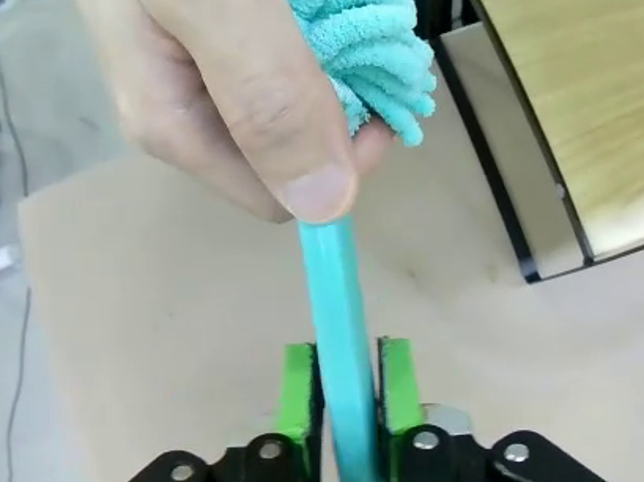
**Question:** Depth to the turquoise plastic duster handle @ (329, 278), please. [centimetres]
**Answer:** It's about 12.1 centimetres away.

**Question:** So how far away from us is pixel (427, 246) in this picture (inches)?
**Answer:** 16.4 inches or so.

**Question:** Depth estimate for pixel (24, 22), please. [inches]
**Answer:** 64.6 inches.

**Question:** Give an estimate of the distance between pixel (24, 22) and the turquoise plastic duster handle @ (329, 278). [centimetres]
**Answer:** The distance is about 196.1 centimetres.

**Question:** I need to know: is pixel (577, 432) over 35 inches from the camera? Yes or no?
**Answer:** No

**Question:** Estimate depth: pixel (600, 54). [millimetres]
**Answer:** It's roughly 254 millimetres from the lens.

